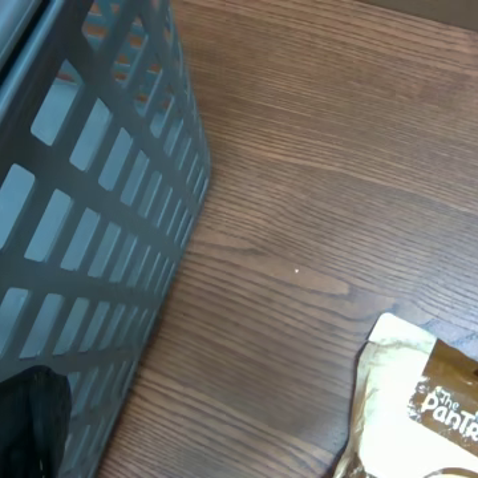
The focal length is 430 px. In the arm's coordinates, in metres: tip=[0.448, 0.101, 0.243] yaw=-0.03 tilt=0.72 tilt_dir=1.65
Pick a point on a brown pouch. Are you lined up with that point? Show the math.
Brown pouch: pixel (414, 436)
Going straight down, the gripper lands at: (297, 365)
Offset right in the image ~ 0.079 m
Offset up in the image ~ -0.045 m
Image right, in the arm's axes = (cos(yaw), sin(yaw)) = (cos(-0.03), sin(-0.03)) = (1.000, -0.030)
Image up, in the arm's axes = (-sin(yaw), cos(yaw)) = (0.030, 1.000)
Move = offset right * image right + offset up * image up = 0.079 * (1.000, -0.030) + (-0.045) * (0.030, 1.000) = (0.078, -0.047) m
New position = tip + move = (0.448, 0.101) + (0.078, -0.047) = (0.526, 0.054) m
Length of the move = sqrt(0.078**2 + (-0.047)**2) = 0.091 m
Lined up (within 0.02 m)? 0.091 >= 0.02, so no
